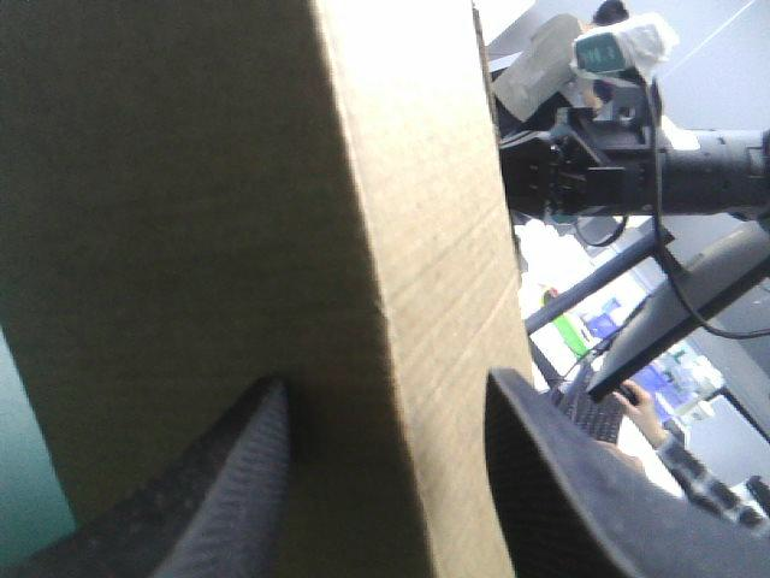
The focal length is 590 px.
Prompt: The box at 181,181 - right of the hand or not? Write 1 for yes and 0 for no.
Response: 0

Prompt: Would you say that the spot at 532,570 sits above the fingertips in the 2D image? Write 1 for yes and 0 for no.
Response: 0

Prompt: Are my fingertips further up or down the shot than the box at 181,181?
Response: down

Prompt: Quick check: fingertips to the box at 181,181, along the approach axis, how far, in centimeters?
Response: 1.0

